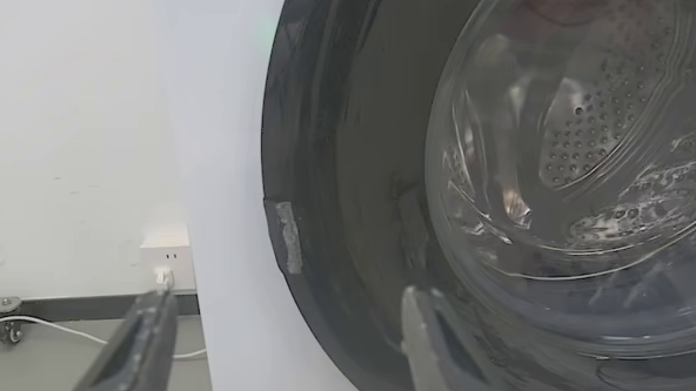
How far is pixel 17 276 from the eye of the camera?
109.0cm

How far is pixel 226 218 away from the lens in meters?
0.372

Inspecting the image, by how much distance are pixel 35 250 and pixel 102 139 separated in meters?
0.284

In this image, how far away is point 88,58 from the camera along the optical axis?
3.052ft

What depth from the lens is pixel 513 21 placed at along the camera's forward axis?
36.5 centimetres

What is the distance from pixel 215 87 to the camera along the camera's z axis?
342 mm

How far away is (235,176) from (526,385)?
246 mm

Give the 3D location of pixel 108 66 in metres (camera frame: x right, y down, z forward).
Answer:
(-0.387, -0.210, 0.938)

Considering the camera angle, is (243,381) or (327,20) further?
(243,381)

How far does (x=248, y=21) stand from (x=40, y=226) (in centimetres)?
90.5

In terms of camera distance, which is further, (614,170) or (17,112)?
(17,112)

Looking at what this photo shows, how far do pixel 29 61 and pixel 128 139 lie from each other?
19.2 centimetres

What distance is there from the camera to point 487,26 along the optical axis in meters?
0.358

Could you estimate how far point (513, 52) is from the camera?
0.378 meters

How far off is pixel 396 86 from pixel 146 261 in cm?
89.1

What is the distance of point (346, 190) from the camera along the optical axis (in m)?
0.350

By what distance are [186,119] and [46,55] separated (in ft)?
2.350

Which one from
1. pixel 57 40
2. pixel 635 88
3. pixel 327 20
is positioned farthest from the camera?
pixel 57 40

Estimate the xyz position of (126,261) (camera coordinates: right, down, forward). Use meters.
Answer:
(-0.435, 0.126, 1.101)

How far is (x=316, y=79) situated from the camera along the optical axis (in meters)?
0.327

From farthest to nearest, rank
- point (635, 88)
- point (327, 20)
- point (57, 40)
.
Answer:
point (57, 40), point (635, 88), point (327, 20)

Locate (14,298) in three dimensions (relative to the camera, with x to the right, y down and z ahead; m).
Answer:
(-0.671, 0.204, 1.099)

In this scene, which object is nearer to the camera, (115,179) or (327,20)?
(327,20)
